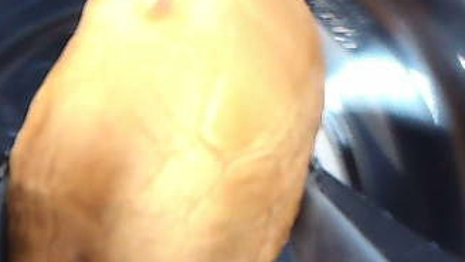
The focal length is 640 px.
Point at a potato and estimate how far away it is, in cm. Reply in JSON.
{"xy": [166, 159], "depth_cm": 9.3}
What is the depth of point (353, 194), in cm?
11.4
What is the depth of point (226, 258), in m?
0.096
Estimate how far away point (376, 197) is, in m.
0.185
